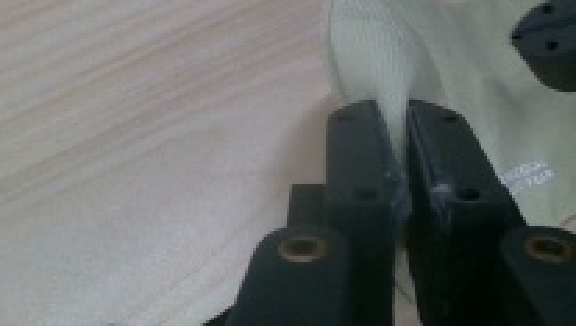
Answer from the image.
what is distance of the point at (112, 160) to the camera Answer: 17.1 centimeters.
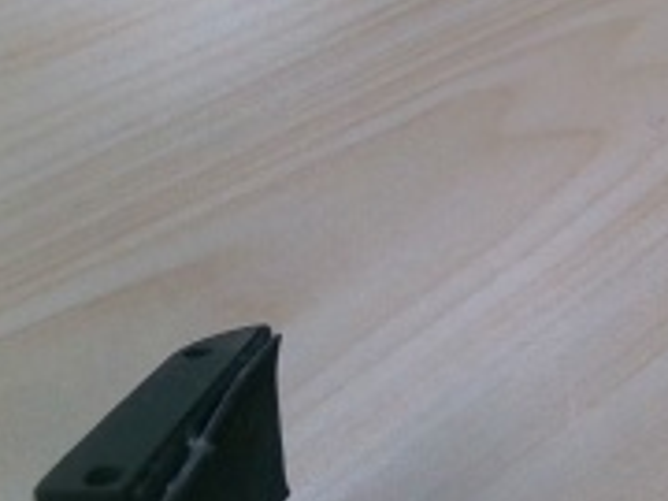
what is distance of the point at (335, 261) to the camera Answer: 16.6 centimeters.
